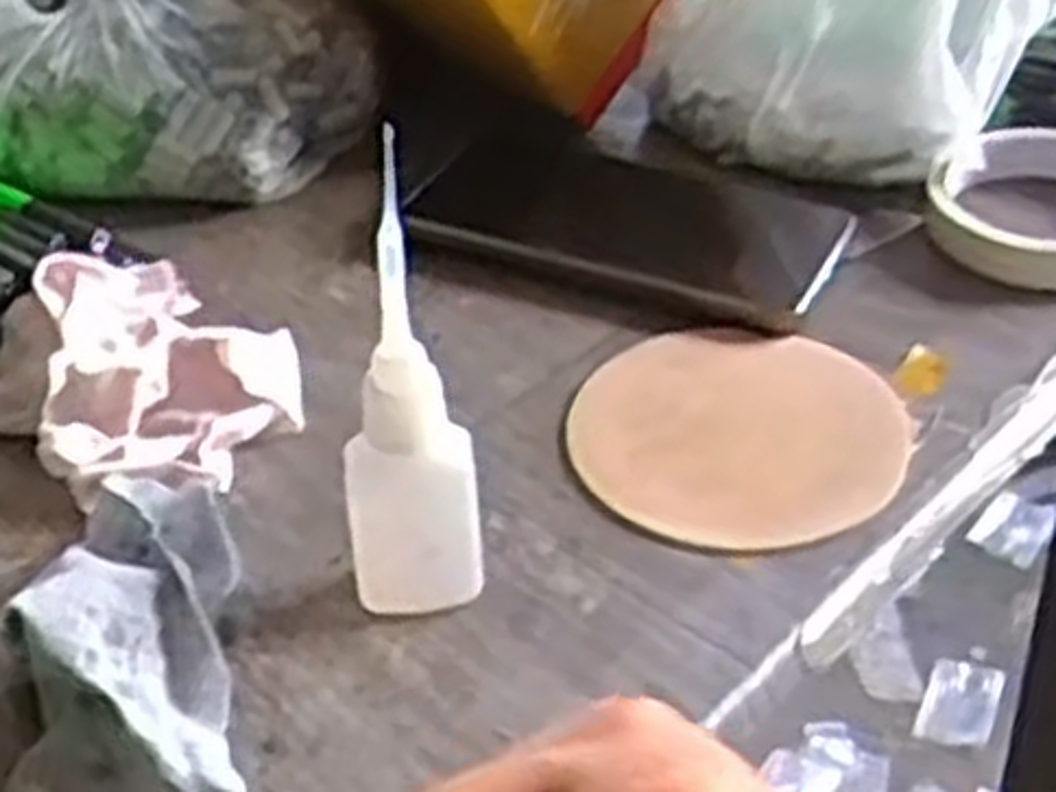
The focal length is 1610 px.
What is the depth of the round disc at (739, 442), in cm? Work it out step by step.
Opposite edges: (563, 433), (913, 450)
Physical size ≈ 11.6 cm
Size in the image = √((913 − 563)² + (450 − 433)²) = 350 px
Distance = focal length × physical size ÷ size in the image = 1610 × 11.6 ÷ 350 = 53.4 cm
